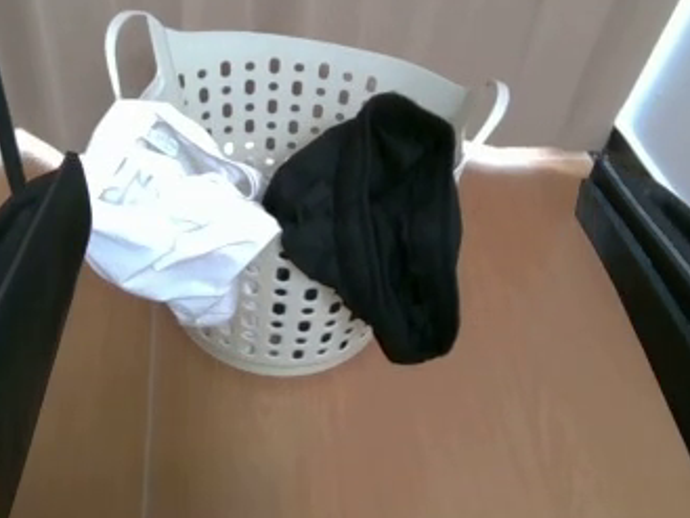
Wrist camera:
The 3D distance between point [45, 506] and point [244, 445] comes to 24.3cm.
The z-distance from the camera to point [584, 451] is 94.5cm.
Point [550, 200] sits 130.8cm from the camera.
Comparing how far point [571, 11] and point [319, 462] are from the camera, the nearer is point [319, 462].
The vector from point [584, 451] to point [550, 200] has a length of 51.8cm.
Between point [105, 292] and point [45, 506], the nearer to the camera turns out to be point [45, 506].
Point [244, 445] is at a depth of 87.4cm.
